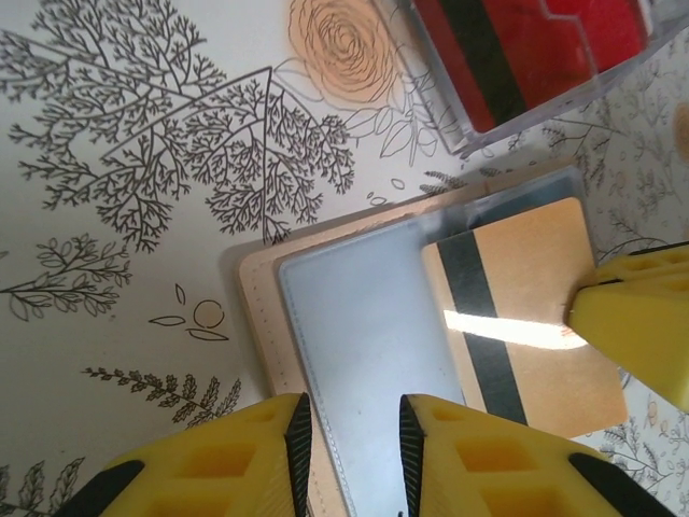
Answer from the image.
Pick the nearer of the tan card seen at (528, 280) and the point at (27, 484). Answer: The point at (27, 484).
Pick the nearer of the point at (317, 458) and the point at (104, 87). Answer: The point at (104, 87).
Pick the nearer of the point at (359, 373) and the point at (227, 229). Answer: The point at (227, 229).
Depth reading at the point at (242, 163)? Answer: 11.0 cm.
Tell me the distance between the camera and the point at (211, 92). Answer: 10.5 cm.
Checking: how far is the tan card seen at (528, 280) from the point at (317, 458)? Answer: 8.8 cm.
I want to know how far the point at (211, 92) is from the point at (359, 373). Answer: 8.9 cm.
